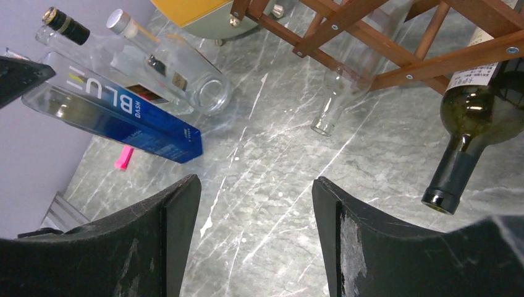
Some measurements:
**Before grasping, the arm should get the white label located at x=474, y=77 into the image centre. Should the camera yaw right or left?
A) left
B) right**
B) right

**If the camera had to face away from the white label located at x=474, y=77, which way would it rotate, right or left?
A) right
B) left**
B) left

